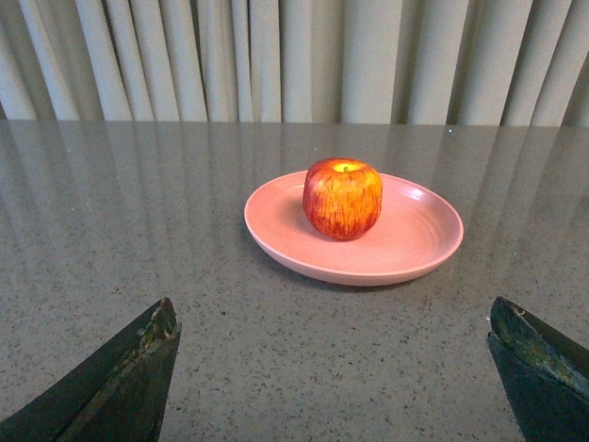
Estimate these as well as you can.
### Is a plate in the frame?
Yep.

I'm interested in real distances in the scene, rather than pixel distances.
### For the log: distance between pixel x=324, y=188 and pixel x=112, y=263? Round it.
~19 cm.

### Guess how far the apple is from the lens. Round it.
~31 cm.

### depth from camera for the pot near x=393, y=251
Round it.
Not in frame.

